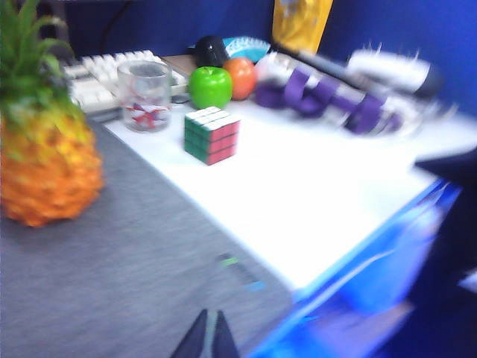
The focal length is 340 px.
The lateral shift required before the jaws line up with the cube near <211, 130> is 0.038 m to the left.
Depth-wise, along the approach, the cube near <211, 130> lies in front of the fingers by 0.351 m.
